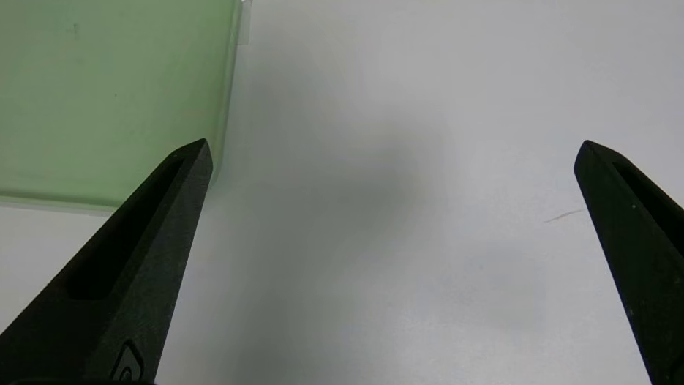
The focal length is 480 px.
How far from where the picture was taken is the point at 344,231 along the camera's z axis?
275mm

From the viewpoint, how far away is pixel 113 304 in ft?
0.23

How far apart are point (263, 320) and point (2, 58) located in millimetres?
235

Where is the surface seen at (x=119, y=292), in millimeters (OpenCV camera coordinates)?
(-33, 15, 71)

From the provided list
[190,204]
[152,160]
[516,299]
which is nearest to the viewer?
[190,204]

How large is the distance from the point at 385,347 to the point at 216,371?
0.317 ft

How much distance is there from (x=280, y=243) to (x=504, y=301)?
13.0 cm

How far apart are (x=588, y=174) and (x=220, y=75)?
233mm

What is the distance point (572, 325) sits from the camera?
0.26 metres

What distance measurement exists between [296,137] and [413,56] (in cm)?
8.6

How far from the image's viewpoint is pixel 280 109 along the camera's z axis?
0.940 feet

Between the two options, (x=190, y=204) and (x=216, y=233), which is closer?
(x=190, y=204)

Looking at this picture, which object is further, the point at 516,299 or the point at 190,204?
the point at 516,299

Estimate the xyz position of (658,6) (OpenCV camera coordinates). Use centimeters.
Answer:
(19.1, -11.2, 27.8)

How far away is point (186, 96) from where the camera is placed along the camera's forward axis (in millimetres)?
289

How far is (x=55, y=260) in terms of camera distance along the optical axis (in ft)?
0.94

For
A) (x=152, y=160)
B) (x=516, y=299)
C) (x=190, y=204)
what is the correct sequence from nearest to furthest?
(x=190, y=204) < (x=516, y=299) < (x=152, y=160)

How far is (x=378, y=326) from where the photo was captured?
268 mm

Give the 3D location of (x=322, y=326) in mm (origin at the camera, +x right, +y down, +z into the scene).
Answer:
(-11, 75, 270)

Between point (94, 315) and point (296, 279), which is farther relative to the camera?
point (296, 279)

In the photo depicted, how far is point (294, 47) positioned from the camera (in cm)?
29.0

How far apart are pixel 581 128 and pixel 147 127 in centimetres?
25.8

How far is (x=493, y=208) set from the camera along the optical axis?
0.27 metres
